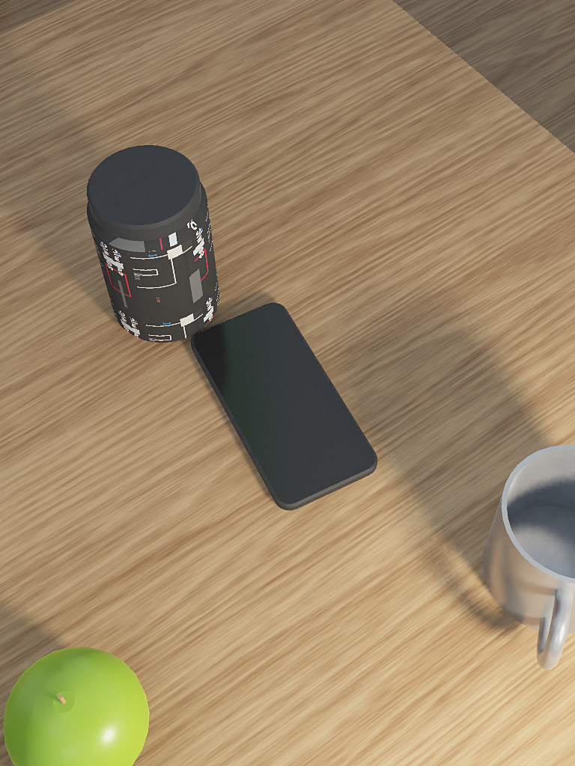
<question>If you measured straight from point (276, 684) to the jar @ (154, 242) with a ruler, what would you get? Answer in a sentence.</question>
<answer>distance from point (276, 684) to the jar @ (154, 242) is roughly 28.5 cm</answer>
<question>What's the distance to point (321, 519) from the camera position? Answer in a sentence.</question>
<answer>The depth at point (321, 519) is 69.6 cm.</answer>
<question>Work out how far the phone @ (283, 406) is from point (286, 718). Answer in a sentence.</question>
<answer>The distance of the phone @ (283, 406) from point (286, 718) is about 21.1 cm.</answer>
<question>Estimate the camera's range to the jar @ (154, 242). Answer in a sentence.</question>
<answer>Looking through the camera, the jar @ (154, 242) is about 67.9 cm away.</answer>
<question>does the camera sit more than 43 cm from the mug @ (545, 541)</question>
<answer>Yes.</answer>
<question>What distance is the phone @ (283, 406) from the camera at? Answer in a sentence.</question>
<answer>From where the picture was taken, the phone @ (283, 406) is about 73.3 cm away.</answer>
